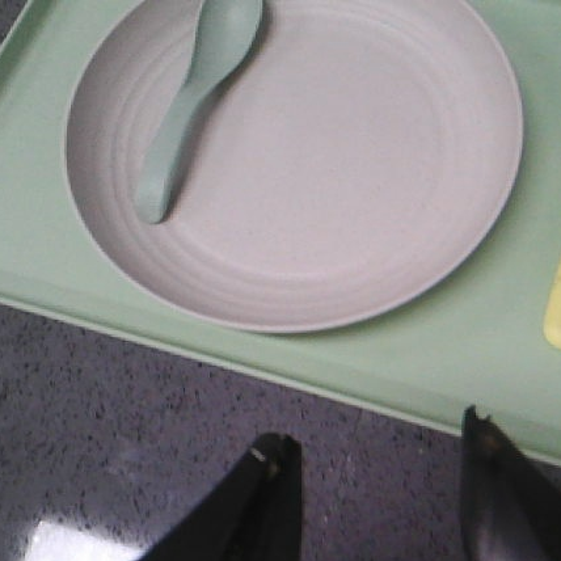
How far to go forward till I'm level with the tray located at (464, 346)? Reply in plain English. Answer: The gripper's remaining advance to be level with the tray located at (464, 346) is 18.0 cm.
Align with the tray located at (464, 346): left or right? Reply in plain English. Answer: The side of the gripper that the tray located at (464, 346) is on is the right.
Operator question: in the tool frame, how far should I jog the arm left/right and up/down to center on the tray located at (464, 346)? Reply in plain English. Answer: In gripper coordinates, pointing the fingers straight at the tray located at (464, 346) calls for a shift of 4.3 cm to the right and 5.7 cm down.
